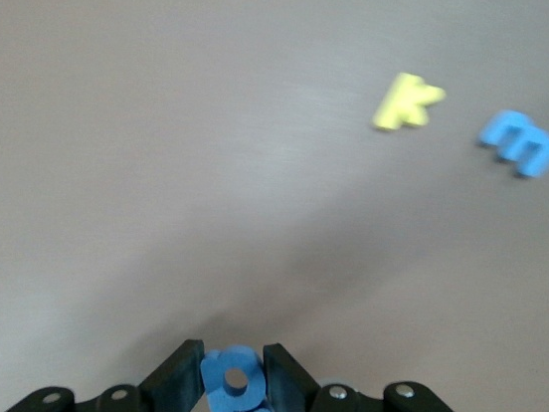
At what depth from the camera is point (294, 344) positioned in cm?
22.6

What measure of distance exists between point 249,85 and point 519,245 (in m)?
0.181

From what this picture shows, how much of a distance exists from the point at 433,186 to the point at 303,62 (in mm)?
103

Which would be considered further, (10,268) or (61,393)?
(10,268)

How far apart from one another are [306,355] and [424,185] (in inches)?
4.74

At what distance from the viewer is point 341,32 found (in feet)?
0.726

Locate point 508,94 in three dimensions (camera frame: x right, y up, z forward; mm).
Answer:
(132, 63, 222)

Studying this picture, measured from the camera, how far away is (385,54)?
22.1 cm

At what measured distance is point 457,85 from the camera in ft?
0.728

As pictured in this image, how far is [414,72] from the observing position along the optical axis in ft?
0.727

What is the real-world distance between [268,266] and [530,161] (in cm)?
15.8

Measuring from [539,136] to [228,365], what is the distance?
20.5cm

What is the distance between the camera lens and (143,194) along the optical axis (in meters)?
0.224

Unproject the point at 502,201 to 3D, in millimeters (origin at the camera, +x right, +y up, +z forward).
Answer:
(130, 2, 224)

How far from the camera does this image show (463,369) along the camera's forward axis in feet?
0.743

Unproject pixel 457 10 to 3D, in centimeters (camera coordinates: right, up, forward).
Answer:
(10.2, 11.0, 22.1)

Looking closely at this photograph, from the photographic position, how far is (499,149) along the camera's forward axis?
0.222 m

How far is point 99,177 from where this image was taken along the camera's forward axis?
0.224 m

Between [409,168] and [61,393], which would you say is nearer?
[61,393]

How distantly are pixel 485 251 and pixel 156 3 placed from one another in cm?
23.8

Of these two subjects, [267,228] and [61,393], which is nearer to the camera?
[61,393]
